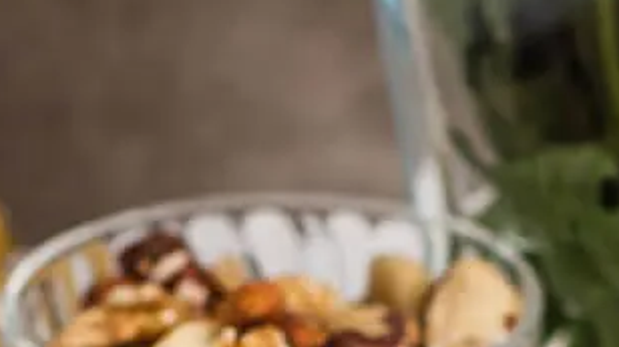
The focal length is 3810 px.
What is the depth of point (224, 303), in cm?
71.2
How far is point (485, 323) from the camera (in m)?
0.705
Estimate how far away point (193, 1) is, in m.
0.952
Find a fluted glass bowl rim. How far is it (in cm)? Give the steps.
Position in the image: (250, 205)
Edges: (1, 293), (539, 293)
Size in the image = 539 - 1 = 538 px
Actual size ~ 10.4 cm
Depth = focal length * actual size / size in the image = 3810 * 10.4 / 538 = 73.7 cm
